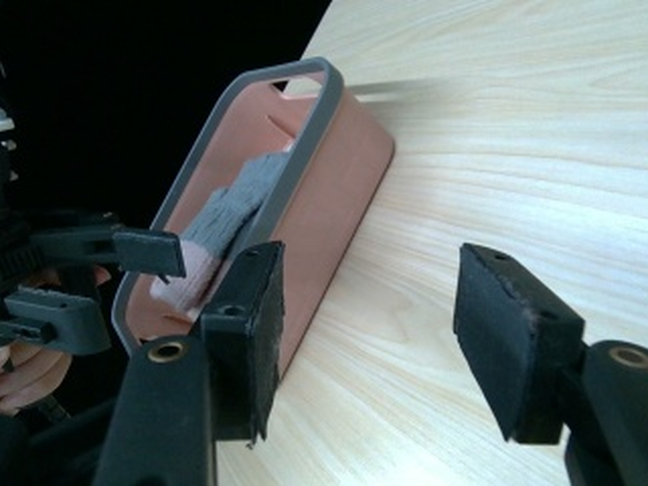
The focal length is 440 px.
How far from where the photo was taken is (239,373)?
0.233ft

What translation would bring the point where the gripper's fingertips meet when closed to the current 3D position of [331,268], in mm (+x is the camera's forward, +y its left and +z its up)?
(232, 4, -13)

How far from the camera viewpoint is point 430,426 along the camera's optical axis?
0.243 meters

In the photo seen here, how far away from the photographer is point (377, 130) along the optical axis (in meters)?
0.342

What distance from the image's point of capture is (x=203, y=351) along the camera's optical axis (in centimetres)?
6.7

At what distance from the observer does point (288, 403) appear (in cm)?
33.0

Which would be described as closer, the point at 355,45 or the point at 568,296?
the point at 568,296

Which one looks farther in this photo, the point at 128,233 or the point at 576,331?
the point at 128,233

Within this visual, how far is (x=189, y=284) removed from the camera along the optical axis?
1.102 ft

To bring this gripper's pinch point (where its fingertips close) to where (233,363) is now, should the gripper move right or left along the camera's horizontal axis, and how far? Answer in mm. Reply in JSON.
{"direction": "left", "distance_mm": 24}

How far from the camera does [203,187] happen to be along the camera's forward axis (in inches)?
17.82

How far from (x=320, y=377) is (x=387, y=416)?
67 mm

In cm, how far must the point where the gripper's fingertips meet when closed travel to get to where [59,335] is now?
13.1

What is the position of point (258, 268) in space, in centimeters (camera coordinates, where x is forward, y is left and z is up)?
(8.7, 1.3, -0.5)

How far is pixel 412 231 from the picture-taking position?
12.27 inches

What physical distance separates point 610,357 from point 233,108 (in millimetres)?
437

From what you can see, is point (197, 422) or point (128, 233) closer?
point (197, 422)

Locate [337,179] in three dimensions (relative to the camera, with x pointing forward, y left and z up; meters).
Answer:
(0.325, -0.010, 0.047)

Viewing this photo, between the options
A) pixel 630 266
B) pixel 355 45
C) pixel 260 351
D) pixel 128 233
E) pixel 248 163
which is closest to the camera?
pixel 260 351

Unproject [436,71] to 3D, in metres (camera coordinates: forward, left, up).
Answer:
(0.365, -0.094, 0.143)

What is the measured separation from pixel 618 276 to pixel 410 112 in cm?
21.5

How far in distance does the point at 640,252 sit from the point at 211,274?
272mm

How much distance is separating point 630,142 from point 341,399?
22.7 cm

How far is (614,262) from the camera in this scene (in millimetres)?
209

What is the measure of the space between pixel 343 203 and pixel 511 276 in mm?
256

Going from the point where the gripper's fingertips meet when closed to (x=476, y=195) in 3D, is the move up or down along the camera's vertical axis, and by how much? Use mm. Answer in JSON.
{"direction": "up", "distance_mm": 37}

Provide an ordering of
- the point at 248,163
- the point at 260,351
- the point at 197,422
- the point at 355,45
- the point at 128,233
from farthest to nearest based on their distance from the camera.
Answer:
the point at 355,45, the point at 248,163, the point at 128,233, the point at 260,351, the point at 197,422
